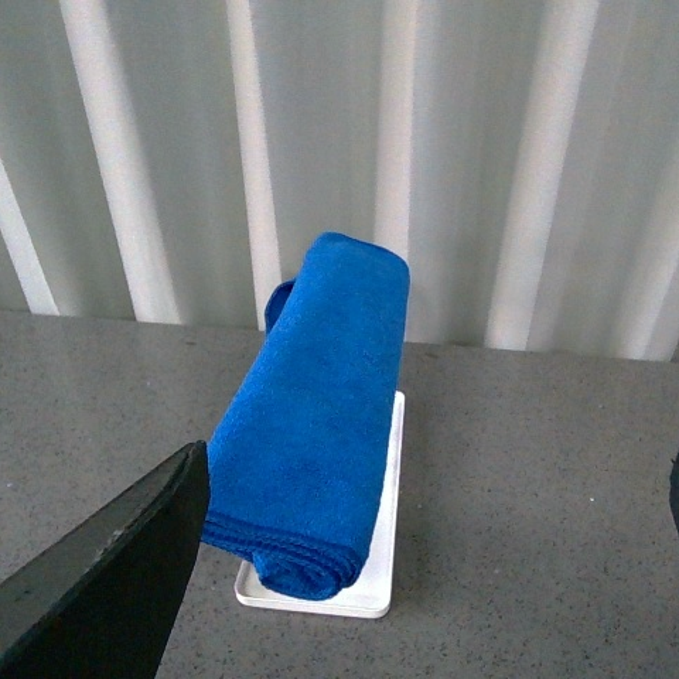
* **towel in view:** yes
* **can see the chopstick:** no
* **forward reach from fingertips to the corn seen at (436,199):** not in frame
